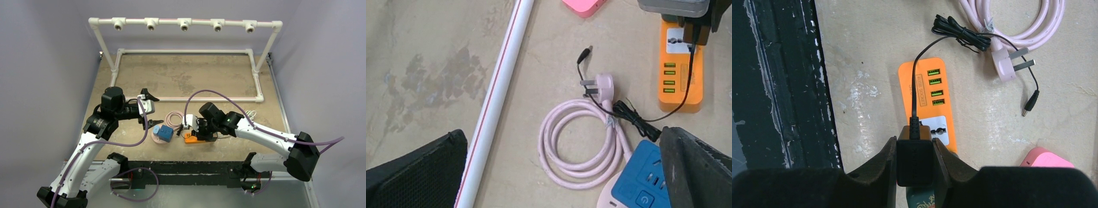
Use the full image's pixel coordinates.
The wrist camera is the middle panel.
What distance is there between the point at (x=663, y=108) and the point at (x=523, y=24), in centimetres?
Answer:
23.2 centimetres.
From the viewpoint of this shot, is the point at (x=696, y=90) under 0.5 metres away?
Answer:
Yes.
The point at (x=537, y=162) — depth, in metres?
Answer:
0.430 metres.
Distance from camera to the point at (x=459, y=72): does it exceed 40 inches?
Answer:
No.
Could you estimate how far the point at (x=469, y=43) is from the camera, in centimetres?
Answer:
53.2 centimetres.
